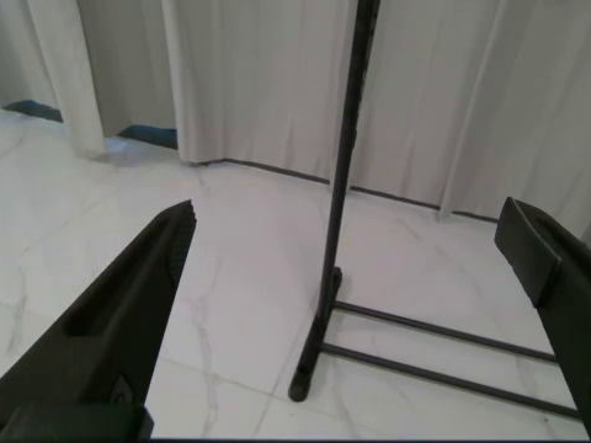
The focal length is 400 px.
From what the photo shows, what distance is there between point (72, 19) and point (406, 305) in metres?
1.397

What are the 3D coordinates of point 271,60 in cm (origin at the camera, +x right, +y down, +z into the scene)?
(-8.2, -56.4, 141.0)

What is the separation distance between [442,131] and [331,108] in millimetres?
390

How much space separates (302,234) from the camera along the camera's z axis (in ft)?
4.240

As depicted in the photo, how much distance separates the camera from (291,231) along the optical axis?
129.9 centimetres

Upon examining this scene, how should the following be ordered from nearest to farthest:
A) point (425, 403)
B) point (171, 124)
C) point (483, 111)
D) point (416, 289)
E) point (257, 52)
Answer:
point (425, 403) < point (416, 289) < point (483, 111) < point (257, 52) < point (171, 124)

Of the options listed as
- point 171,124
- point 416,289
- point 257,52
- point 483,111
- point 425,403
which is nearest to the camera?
point 425,403

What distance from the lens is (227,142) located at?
1.609 m

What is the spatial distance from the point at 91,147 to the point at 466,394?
58.92 inches

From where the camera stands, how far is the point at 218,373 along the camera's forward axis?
0.855 metres

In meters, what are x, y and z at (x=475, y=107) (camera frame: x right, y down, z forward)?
(0.579, -0.365, 1.250)

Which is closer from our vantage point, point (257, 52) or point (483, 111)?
point (483, 111)

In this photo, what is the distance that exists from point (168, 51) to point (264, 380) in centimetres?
112.5

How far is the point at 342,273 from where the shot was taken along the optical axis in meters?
1.150

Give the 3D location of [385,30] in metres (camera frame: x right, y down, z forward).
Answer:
(0.288, -0.606, 1.250)

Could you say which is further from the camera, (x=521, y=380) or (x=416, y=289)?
(x=416, y=289)

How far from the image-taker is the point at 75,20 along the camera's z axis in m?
1.336

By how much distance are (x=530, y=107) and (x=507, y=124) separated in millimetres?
81

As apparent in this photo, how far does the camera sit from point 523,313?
1059 mm

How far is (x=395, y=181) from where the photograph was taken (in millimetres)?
1488

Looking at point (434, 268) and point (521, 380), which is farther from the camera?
point (434, 268)

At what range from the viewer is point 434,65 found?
1264 mm

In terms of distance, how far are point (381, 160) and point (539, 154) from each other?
531mm
